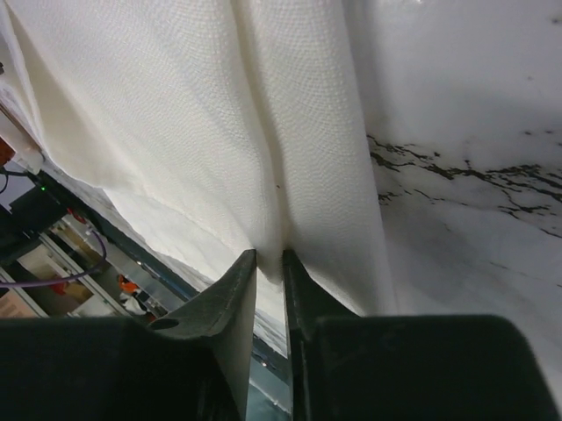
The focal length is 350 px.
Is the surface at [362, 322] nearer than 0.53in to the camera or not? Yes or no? No
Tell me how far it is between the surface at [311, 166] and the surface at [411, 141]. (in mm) 29mm
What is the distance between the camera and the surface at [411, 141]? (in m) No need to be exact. 0.07m
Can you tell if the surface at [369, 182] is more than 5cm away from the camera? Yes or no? Yes
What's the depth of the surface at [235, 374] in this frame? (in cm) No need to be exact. 8cm
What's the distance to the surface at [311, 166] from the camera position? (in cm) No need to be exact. 9cm
